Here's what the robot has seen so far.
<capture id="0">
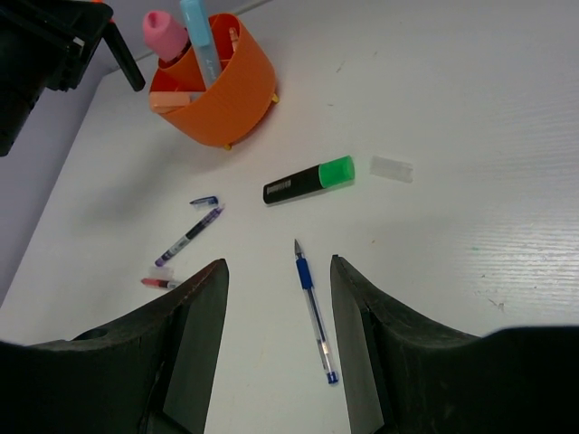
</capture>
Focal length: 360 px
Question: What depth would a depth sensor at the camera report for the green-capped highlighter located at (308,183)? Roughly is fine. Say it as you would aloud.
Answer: Thirty-seven centimetres.

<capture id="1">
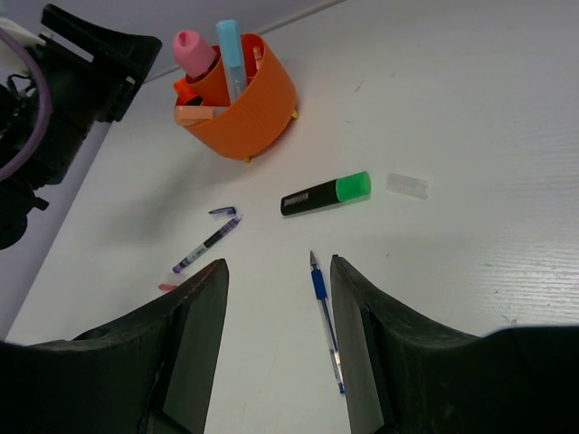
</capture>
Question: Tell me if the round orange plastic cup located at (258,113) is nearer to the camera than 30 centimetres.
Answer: Nope.

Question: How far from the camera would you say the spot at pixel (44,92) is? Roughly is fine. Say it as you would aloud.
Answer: Thirty-one centimetres.

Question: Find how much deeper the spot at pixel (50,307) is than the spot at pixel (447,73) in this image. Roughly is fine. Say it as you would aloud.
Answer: Twenty-four centimetres.

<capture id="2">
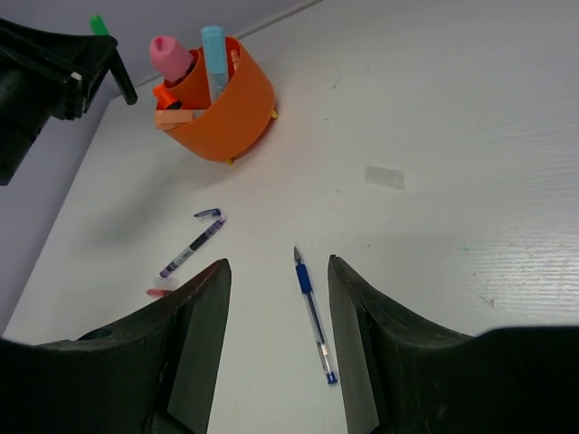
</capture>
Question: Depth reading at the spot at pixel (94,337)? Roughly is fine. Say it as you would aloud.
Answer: Seven centimetres.

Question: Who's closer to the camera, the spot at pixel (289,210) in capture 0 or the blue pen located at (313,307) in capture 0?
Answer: The blue pen located at (313,307) in capture 0.

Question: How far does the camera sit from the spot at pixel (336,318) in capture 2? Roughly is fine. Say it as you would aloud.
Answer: Twelve centimetres.

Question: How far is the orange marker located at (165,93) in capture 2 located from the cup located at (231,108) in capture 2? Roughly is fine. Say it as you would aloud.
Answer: Nine centimetres.

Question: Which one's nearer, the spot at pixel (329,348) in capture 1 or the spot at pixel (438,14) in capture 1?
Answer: The spot at pixel (329,348) in capture 1.

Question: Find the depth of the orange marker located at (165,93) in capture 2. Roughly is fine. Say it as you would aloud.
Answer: Forty-four centimetres.

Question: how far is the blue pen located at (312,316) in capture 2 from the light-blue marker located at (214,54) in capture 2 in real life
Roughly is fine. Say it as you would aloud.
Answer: Twenty-nine centimetres.

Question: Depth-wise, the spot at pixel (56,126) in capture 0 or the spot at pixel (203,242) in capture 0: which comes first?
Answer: The spot at pixel (203,242) in capture 0.

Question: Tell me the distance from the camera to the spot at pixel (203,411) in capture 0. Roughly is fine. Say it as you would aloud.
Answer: Eleven centimetres.

